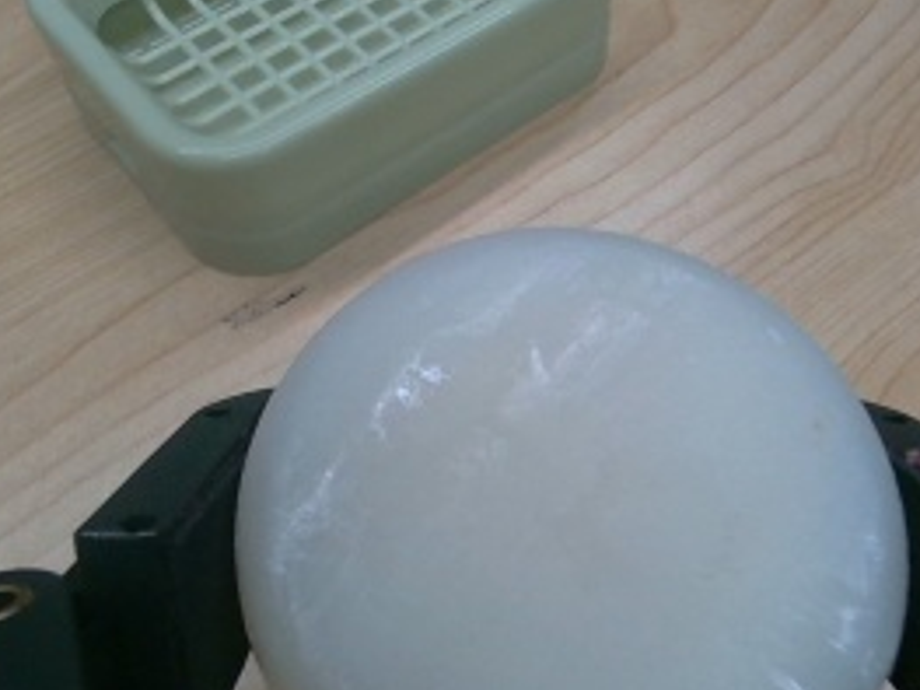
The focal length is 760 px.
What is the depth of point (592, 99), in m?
0.193
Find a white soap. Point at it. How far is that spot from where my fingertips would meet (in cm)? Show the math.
Where the fingertips would meet: at (533, 446), depth: about 11.4 cm
White soap: at (575, 544), depth: about 5.9 cm
Forward = object depth - fingertip depth = 5.9 - 11.4 = -5.5 cm
Right of the fingertips: about -0.1 cm
Down from the fingertips: about 0.4 cm
Distance = sqrt(forward^2 + right^2 + down^2) = sqrt((-5.5)^2 + (-0.1)^2 + 0.4^2) = 5.5 cm
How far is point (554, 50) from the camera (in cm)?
17.8
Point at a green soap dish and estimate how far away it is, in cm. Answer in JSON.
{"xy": [323, 106], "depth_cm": 14.9}
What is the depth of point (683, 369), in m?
0.063
